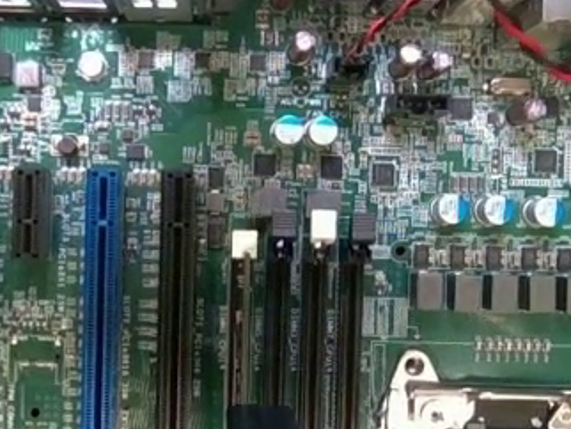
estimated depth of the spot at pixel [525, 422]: 20.4 centimeters
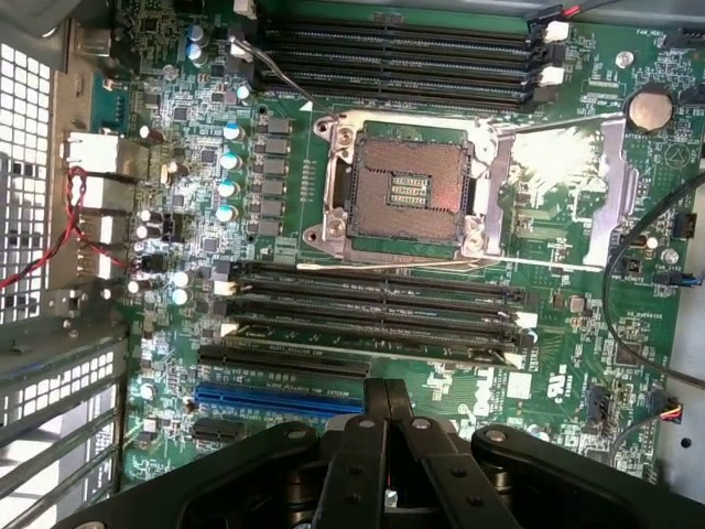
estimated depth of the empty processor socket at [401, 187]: 22.0 centimeters
